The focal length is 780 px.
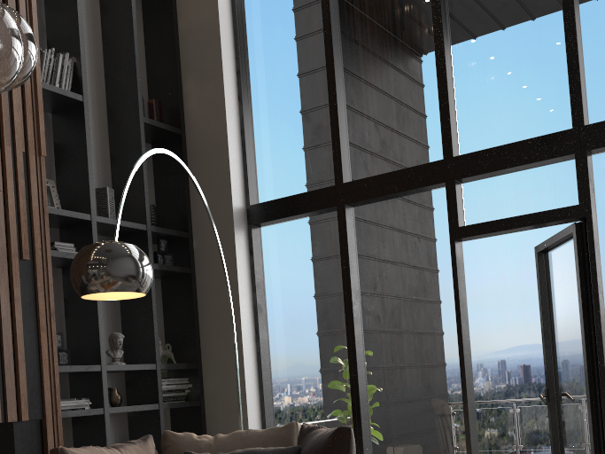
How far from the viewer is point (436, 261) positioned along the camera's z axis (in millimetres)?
5304

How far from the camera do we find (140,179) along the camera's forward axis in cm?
594

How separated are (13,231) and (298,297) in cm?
211

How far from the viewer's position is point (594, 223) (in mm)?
4678

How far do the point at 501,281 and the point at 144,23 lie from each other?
17.9 metres

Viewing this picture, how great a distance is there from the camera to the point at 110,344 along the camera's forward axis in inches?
218

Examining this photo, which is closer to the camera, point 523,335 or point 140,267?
point 140,267

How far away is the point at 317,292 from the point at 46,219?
1.97 m

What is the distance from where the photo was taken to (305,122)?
240 inches

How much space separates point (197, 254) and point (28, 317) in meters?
1.74

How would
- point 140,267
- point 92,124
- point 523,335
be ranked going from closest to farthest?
point 140,267
point 92,124
point 523,335

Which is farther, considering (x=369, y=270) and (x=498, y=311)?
(x=498, y=311)

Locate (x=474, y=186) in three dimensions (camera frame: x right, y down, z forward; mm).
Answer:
(1142, -263, 5222)

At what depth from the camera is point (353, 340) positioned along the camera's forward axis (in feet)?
17.9

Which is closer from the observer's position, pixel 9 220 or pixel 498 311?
pixel 9 220

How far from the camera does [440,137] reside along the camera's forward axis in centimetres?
542

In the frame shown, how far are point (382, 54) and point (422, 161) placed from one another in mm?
856

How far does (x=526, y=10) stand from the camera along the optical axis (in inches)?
205

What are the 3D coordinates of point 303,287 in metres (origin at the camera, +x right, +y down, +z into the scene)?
(0.01, 0.46, 5.90)

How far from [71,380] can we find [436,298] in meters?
2.59

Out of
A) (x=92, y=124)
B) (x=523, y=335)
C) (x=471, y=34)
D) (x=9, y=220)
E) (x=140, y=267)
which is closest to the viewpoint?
(x=140, y=267)

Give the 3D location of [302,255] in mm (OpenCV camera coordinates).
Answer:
(1, 221, 5945)

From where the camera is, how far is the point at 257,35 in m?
6.46
